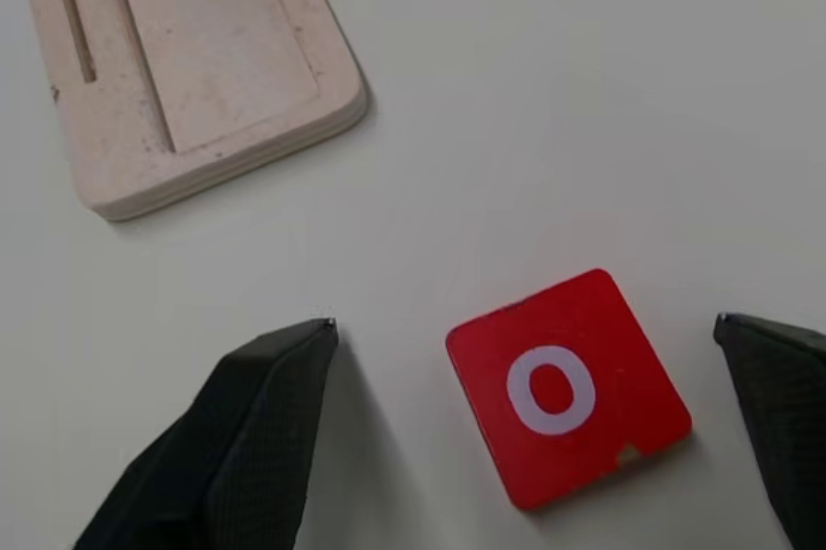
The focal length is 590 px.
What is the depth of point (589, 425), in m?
0.09
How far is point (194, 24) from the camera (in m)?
0.13
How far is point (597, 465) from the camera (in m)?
0.09
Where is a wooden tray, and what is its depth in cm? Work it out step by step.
Pixel: (200, 64)
Opposite edges: (49, 77), (329, 8)
Apparent size = √((329 - 49)² + (77 - 8)²) = 288 px
Actual size ≈ 6.1 cm
Depth = focal length · actual size / apparent size = 590 · 6.1 / 288 = 12.5 cm
